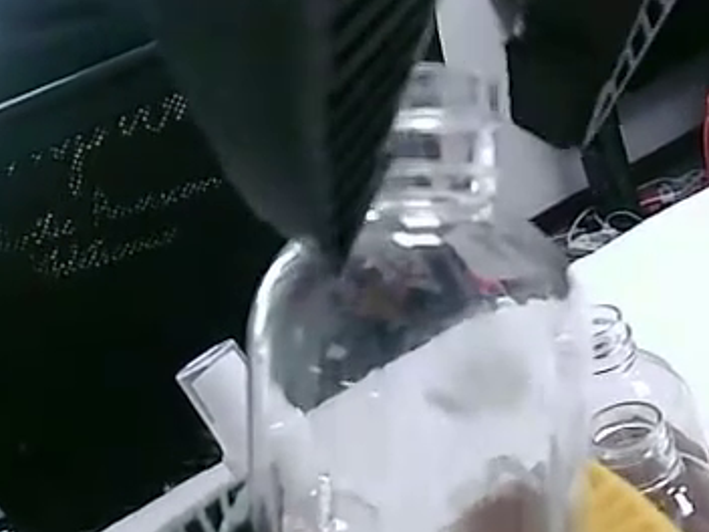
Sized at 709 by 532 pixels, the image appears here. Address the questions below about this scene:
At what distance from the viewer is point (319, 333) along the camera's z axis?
0.10m

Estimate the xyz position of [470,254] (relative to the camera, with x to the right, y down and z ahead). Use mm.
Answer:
(13, -1, 100)

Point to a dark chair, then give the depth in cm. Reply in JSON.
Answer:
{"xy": [27, 238], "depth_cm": 55.9}

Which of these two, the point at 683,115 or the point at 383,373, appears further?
the point at 683,115

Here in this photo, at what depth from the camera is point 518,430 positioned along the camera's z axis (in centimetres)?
10.0

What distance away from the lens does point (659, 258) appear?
46.1 cm

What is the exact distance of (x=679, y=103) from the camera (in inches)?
78.28

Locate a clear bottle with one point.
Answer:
(415, 438)

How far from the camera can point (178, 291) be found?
60.9cm

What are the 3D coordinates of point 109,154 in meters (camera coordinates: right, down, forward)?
(-0.148, -0.068, 0.558)

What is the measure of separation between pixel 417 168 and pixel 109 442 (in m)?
0.58

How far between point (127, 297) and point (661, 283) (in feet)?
1.10

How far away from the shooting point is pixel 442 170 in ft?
0.34

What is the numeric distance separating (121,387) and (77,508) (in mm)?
102

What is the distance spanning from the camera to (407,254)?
10.0cm

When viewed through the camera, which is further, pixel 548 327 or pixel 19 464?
pixel 19 464

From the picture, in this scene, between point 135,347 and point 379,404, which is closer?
point 379,404

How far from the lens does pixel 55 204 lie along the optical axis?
1.827ft

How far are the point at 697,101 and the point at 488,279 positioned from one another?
81.19 inches
